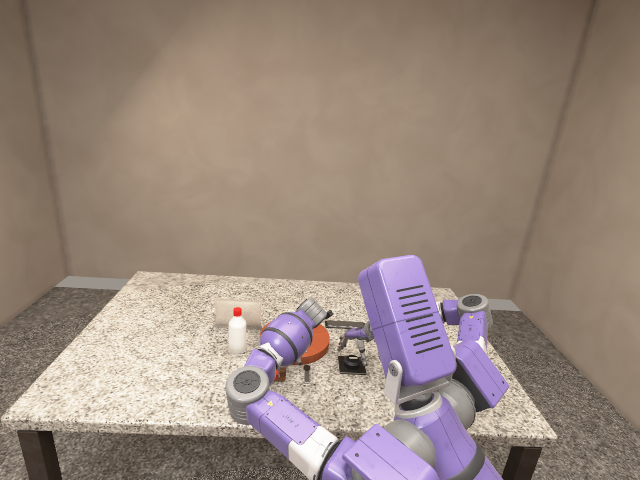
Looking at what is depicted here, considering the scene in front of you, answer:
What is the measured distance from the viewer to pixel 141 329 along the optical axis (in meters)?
1.59

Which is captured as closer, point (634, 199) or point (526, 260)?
point (634, 199)

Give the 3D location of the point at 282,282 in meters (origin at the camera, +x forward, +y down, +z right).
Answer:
(2.073, 0.225, -0.199)

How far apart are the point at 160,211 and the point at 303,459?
2915 mm

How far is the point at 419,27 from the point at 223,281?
2.27 m

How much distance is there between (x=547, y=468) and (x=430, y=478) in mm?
1802

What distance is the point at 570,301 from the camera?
112.60 inches

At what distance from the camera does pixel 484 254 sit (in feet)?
11.41

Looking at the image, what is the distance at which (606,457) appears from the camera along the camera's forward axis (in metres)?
2.06

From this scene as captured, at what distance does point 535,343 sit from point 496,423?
6.755 ft

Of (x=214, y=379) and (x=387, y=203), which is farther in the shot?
(x=387, y=203)

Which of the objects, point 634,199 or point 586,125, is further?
point 586,125

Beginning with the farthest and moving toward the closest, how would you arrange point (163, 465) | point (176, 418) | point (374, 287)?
point (163, 465) > point (176, 418) > point (374, 287)

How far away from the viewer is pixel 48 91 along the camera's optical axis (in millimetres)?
2896

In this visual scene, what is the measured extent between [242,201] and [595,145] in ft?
8.61

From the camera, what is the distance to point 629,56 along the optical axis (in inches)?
97.12

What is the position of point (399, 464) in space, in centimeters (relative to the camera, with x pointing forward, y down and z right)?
(65.6, 37.6, 13.3)

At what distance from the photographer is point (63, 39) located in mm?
2778

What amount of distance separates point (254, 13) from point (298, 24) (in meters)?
0.32

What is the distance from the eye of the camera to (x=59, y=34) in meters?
2.77

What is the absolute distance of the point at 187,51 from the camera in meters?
2.83

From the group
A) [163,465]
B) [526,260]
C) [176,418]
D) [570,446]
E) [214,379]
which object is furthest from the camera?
[526,260]

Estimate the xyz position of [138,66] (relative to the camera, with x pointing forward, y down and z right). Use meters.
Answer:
(2.855, -1.266, -1.324)
